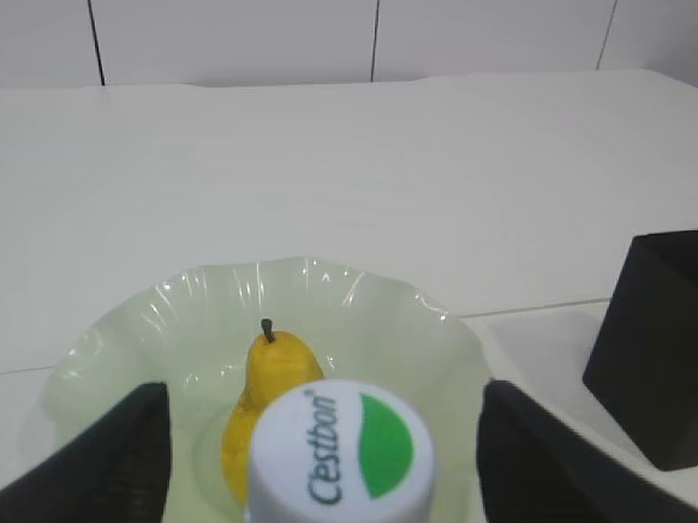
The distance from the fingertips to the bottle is 2.9 cm.
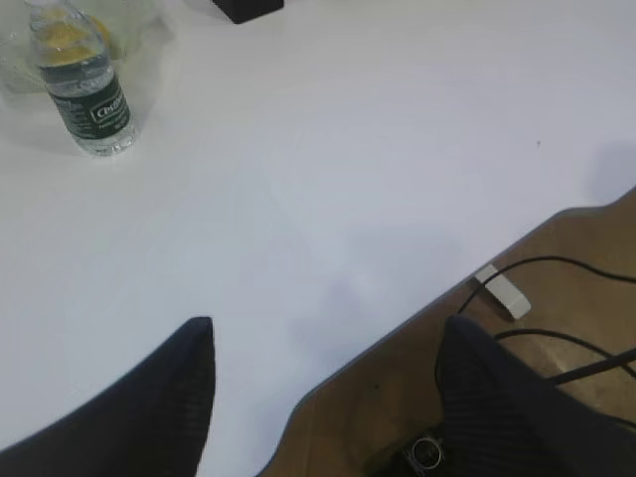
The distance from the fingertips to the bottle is 38.2 cm.
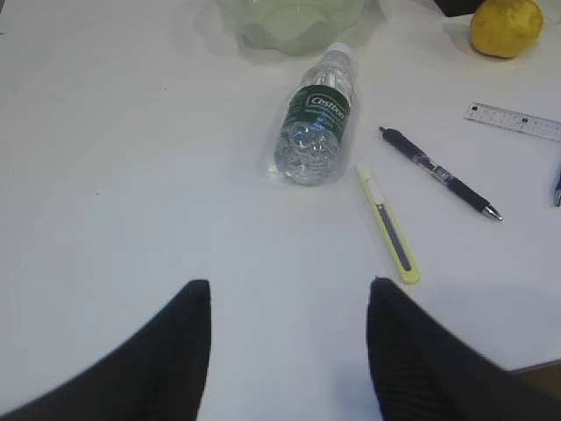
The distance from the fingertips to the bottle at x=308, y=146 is 27.8 cm.
